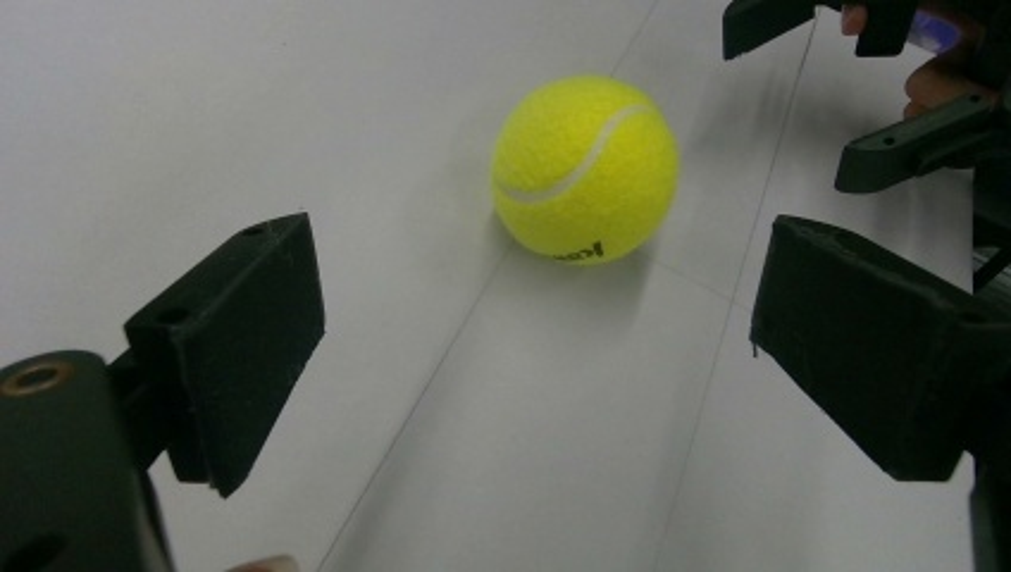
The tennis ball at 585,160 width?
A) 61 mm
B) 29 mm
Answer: A
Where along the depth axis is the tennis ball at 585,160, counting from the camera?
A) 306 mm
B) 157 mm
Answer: B
